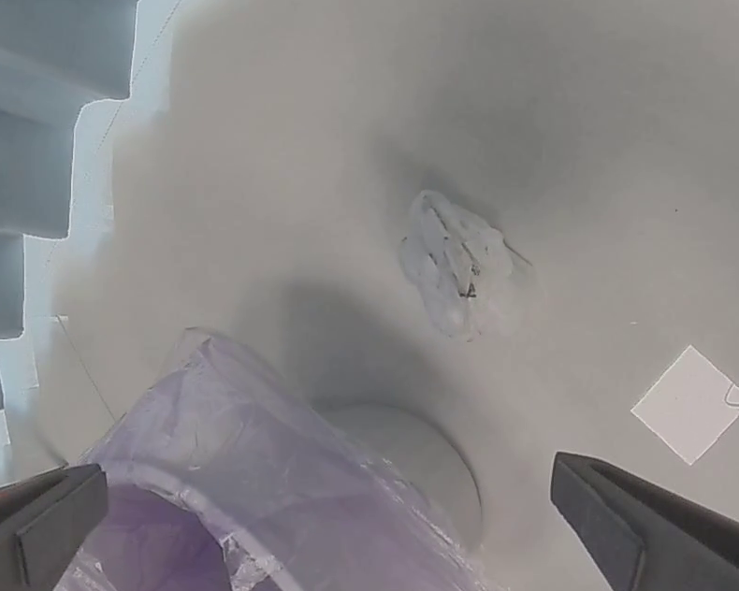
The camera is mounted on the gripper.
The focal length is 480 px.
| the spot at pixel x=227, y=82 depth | 46.8cm |
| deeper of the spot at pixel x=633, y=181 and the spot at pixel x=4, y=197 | The spot at pixel x=4, y=197 |
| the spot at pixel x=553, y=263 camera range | 35.0cm |
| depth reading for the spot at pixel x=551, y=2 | 32.8cm |
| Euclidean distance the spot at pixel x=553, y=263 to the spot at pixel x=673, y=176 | 10.7cm |
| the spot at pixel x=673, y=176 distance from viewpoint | 30.8cm |
